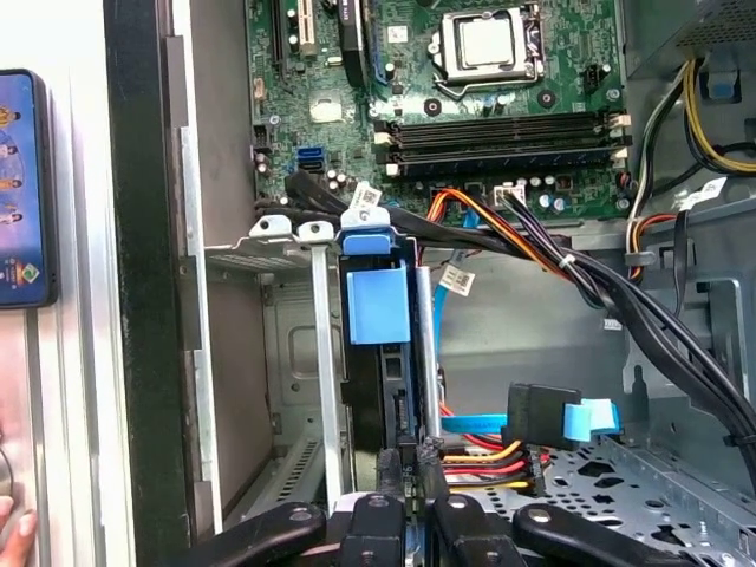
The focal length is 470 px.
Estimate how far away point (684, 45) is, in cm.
27.3
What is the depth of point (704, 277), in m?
0.236
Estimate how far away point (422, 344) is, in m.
0.175
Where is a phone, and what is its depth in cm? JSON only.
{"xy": [24, 190], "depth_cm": 32.0}
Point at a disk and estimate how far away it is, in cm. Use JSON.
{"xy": [378, 301], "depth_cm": 16.6}
